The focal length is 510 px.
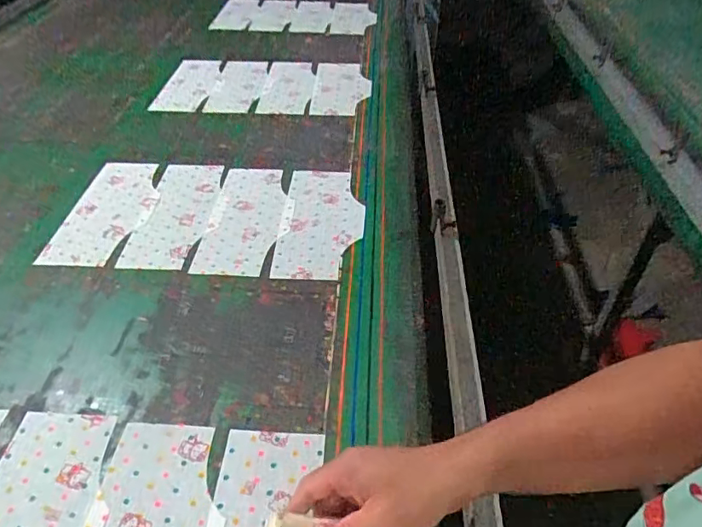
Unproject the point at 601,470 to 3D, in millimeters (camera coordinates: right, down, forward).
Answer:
(205, 170, 422)

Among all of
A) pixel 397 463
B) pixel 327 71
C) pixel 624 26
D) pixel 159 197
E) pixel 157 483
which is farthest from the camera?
pixel 624 26

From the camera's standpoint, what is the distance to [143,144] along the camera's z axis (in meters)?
1.063

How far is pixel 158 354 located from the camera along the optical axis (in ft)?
2.171

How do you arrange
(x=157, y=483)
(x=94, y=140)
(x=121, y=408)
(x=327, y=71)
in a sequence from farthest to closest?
(x=327, y=71)
(x=94, y=140)
(x=121, y=408)
(x=157, y=483)

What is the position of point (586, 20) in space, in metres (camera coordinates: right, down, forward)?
(1.009, -1.042, 2.204)

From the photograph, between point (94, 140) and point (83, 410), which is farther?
point (94, 140)

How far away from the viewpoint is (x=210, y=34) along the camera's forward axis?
1.640 meters

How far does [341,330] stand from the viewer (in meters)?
0.689

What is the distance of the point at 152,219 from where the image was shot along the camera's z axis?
0.875m

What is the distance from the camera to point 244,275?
766 mm

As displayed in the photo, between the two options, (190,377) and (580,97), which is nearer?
(190,377)

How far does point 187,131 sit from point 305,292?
0.579 metres

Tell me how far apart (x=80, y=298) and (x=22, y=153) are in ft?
1.506

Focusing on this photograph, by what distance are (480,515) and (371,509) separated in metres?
0.146

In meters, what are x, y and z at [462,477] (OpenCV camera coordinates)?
(0.091, 0.175, 0.421)

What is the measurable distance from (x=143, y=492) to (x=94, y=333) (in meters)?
0.250

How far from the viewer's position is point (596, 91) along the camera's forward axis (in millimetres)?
1722

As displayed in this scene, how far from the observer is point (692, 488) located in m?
0.320

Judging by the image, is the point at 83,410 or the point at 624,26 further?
the point at 624,26

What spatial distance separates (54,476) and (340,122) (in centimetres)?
86.8

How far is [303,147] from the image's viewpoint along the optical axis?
1051 mm

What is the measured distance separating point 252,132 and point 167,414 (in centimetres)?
68.2
